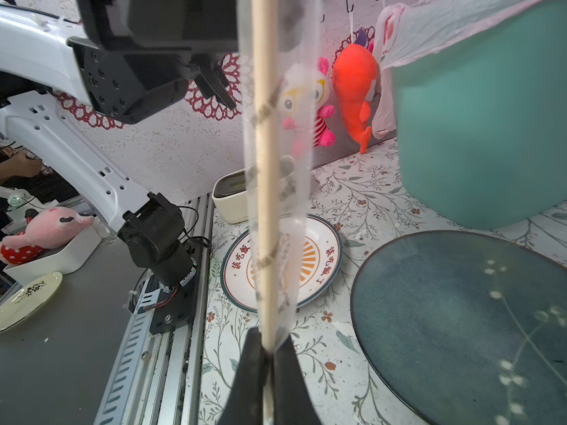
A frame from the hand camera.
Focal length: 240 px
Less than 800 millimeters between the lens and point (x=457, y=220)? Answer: yes
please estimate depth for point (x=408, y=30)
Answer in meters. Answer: ~0.274 meters
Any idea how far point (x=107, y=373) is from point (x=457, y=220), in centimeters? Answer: ~54.5 centimeters
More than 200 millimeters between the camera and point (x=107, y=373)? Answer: yes
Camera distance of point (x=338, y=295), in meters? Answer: ~0.327 meters
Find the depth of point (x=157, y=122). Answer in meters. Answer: ~0.587 meters
